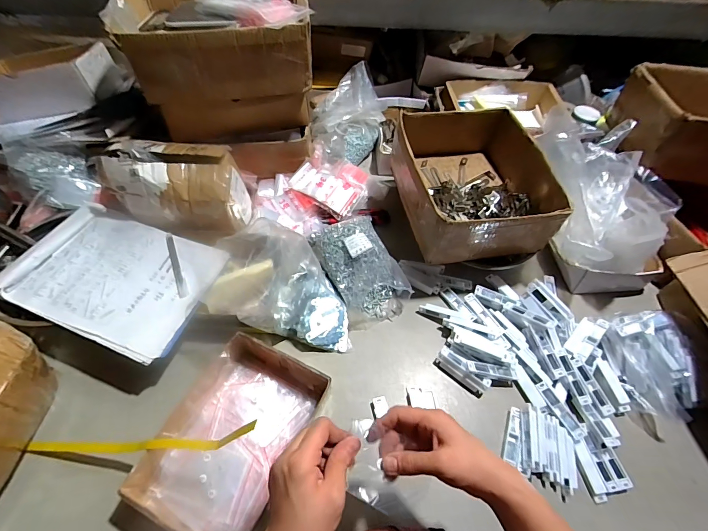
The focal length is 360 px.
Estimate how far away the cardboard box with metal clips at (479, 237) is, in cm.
70.0
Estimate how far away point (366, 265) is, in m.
0.661
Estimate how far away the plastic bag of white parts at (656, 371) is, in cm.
61.9
